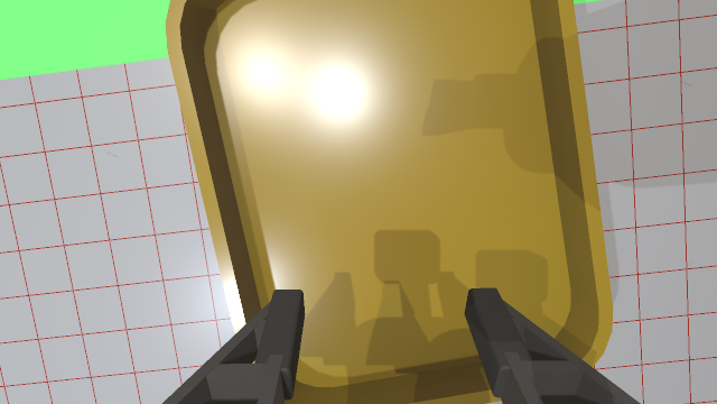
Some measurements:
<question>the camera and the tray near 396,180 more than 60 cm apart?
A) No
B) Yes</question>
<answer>A</answer>
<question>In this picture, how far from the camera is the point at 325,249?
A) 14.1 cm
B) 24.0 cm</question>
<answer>B</answer>
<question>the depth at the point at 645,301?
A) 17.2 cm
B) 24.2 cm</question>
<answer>B</answer>
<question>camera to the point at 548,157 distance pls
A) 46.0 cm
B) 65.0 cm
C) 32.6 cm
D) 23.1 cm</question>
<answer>D</answer>
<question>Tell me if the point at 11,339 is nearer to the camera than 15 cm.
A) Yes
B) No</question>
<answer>B</answer>
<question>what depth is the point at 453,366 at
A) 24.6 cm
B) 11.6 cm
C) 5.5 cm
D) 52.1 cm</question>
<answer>A</answer>
